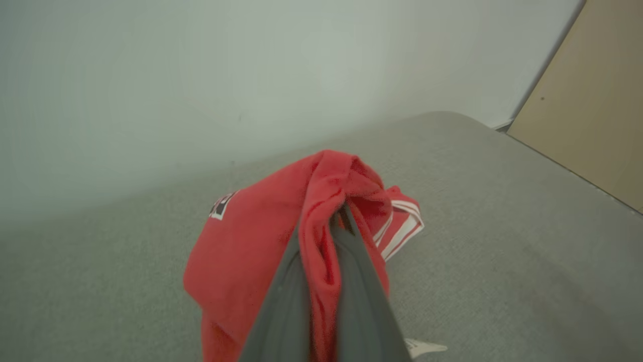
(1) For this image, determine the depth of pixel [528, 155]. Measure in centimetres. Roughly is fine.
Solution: 45
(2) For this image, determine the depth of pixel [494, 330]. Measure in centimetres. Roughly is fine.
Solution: 21
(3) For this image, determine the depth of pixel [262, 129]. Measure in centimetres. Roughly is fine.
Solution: 48
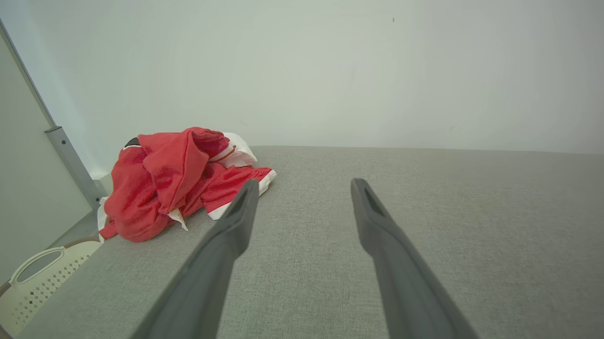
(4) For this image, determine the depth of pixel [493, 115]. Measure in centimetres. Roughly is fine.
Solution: 55
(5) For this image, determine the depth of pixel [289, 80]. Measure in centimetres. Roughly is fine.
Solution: 59
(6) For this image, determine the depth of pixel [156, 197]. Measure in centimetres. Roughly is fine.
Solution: 29
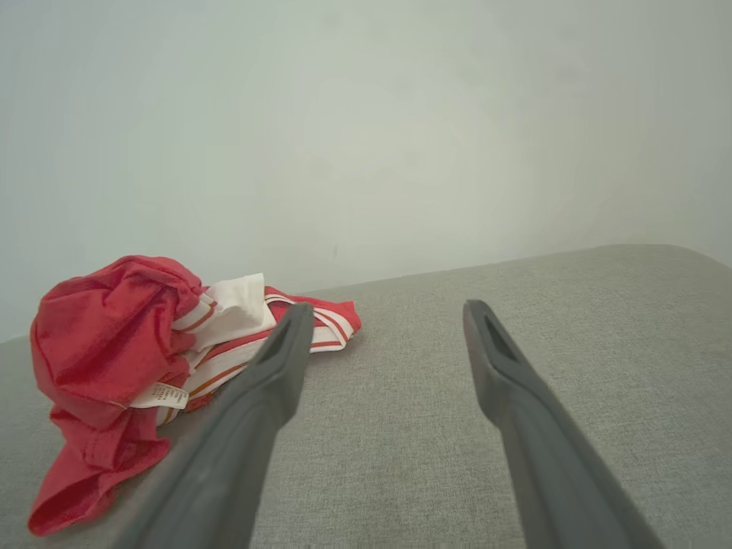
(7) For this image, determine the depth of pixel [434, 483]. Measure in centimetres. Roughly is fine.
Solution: 20
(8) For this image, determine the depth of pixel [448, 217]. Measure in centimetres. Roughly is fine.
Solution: 59
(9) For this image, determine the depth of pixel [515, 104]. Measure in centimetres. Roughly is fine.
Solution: 53
